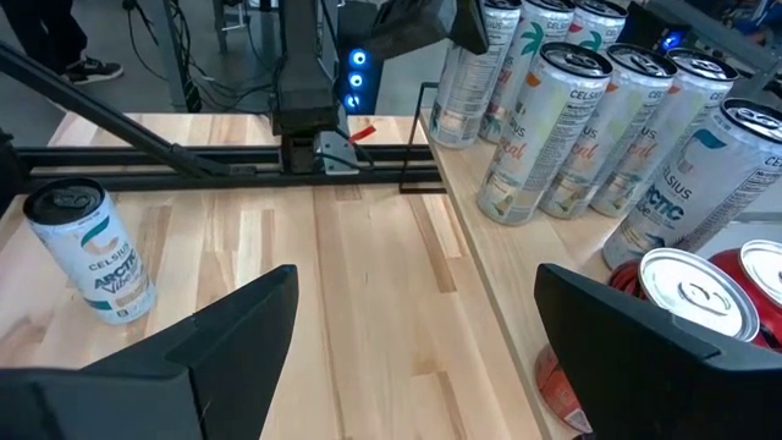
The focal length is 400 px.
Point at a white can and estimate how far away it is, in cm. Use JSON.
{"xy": [723, 169], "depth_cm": 25.9}
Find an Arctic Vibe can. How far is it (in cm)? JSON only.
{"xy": [471, 71], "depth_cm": 38.8}
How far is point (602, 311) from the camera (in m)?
0.079
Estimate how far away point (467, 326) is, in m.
0.467
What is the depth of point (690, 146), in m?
0.277
